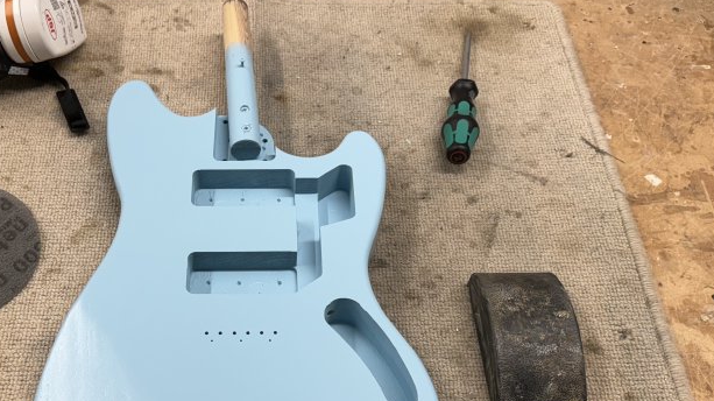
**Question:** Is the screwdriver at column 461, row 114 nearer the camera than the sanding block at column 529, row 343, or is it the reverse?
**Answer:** the sanding block

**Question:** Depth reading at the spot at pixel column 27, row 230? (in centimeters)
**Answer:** 87cm

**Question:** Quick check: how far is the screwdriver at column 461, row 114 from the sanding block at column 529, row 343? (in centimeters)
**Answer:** 25cm

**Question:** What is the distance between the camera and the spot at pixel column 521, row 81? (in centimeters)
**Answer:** 98cm

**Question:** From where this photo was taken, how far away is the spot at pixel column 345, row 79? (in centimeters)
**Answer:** 98cm

